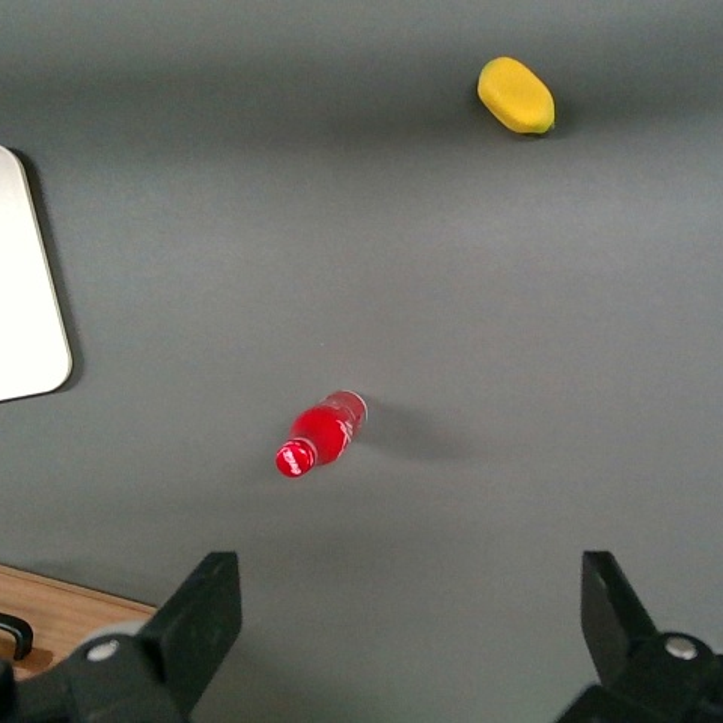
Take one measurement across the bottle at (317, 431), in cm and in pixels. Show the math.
Actual size ≈ 4.9 cm
Endpoints: (300, 414), (339, 454)
Size in pixels = √((339 − 300)² + (454 − 414)²) = 56 px
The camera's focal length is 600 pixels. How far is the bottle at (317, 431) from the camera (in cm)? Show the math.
Depth = focal length × actual size / size in pixels = 600 × 4.9 / 56 = 52.5 cm
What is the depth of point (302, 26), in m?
0.569
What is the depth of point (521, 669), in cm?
67.3
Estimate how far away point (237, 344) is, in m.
0.622
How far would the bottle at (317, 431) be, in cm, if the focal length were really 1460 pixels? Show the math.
Depth = focal length × actual size / size in pixels = 1460 × 4.9 / 56 = 127.8 cm
